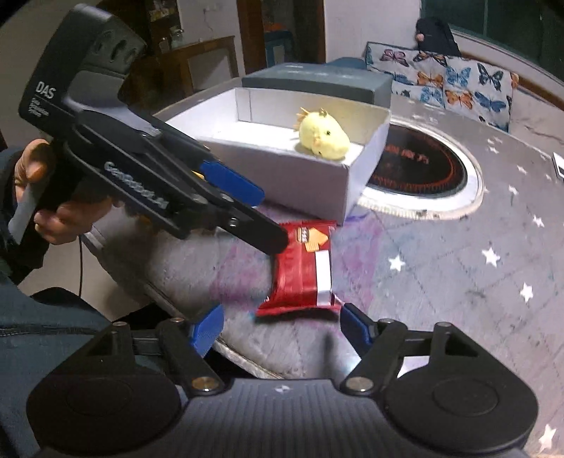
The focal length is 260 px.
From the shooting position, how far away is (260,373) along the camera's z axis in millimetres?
167

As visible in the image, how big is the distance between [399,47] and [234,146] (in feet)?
6.387

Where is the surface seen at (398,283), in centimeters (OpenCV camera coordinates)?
(9.8, 3.4, 20.4)

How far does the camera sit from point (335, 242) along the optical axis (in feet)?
0.785

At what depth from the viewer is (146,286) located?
0.728 feet

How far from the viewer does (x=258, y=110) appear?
1.338 feet

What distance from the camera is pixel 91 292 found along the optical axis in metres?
1.005

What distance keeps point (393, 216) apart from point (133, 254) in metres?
0.279

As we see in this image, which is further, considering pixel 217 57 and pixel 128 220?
pixel 217 57

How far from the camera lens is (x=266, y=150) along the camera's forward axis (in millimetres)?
229

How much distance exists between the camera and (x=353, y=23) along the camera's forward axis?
1467mm

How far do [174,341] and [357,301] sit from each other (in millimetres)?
153

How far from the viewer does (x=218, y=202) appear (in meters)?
0.124

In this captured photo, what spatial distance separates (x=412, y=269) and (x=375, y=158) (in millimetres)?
141

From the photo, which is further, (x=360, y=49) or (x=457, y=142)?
(x=360, y=49)

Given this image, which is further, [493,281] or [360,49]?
[360,49]

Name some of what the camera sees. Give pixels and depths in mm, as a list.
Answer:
- yellow plush chick [323, 137]: 302 mm
- white open box [282, 175]: 242 mm
- round cooker [419, 165]: 328 mm
- red snack packet [302, 267]: 193 mm
- dark grey box [317, 81]: 395 mm
- grey star-patterned table [458, 246]: 223 mm

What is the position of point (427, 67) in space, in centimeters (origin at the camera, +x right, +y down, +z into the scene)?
(99.0, -120.0, 128.1)
